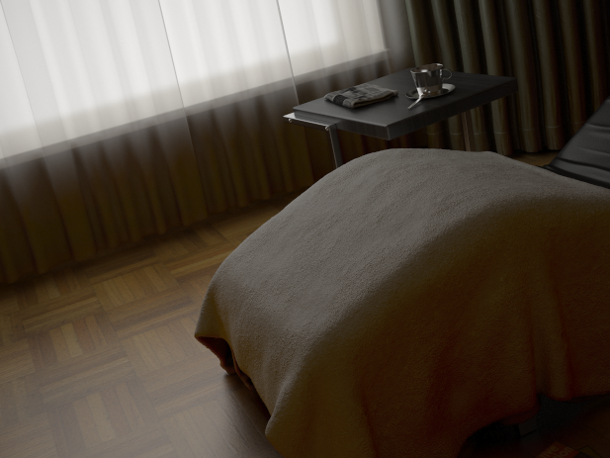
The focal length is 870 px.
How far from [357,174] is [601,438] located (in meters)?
0.79

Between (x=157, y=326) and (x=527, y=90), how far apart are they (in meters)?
1.71

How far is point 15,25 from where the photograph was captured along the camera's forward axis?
2.97 metres

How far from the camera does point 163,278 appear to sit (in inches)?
121

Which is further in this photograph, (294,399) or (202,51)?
(202,51)

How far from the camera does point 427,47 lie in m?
3.53

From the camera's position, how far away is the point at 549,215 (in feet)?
5.80

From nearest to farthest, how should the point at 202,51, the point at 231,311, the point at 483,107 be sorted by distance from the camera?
the point at 231,311 < the point at 202,51 < the point at 483,107

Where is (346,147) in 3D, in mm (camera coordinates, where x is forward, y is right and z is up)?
(3650, 174, 341)

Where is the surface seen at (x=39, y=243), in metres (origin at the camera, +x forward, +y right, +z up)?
(3.21, -0.98, -0.05)

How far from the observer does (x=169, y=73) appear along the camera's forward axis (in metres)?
3.24

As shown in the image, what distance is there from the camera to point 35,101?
307 cm

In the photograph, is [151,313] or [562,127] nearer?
[151,313]

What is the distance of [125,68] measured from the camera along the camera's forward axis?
3.16m

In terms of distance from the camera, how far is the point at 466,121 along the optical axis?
9.51 feet

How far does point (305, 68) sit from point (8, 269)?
137 cm

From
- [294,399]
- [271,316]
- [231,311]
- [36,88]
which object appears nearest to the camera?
[294,399]

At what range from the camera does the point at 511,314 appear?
1.75m

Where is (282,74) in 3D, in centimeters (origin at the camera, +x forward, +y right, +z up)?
(342, -9, 61)

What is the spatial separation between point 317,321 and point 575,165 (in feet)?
3.37

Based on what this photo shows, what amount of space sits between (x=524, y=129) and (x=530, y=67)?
248 mm

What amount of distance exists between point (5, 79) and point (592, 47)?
85.5 inches

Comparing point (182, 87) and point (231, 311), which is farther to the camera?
point (182, 87)
